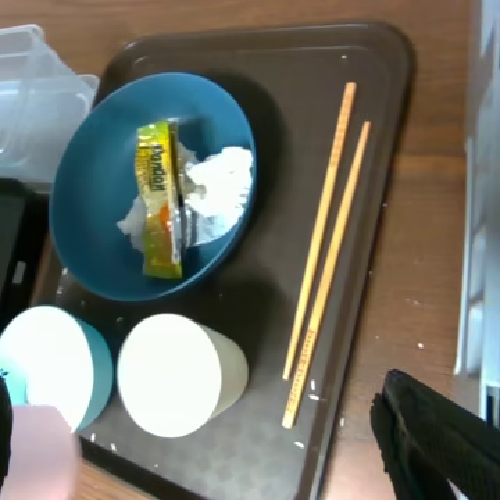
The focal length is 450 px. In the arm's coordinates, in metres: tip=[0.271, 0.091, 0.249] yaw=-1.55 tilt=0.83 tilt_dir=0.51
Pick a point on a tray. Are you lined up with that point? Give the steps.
Tray: at (284, 68)
Spot straight below the gripper: (356, 388)
Gap right in the picture ≈ -0.033 m
Gap up in the picture ≈ 0.268 m
Picture right, in the arm's axes = (cos(yaw), sin(yaw)) = (cos(-1.55), sin(-1.55)) = (0.021, -1.000)
Picture up, in the arm's axes = (-sin(yaw), cos(yaw)) = (1.000, 0.021)
Move = gap right · picture right + gap up · picture up = -0.033 · (0.021, -1.000) + 0.268 · (1.000, 0.021) = (0.267, 0.039) m
New position = tip + move = (0.271, 0.091) + (0.267, 0.039) = (0.538, 0.130) m
Distance to move = √(0.267² + 0.039²) = 0.270 m
Lined up (within 0.02 m)? 0.270 ≥ 0.02, so no
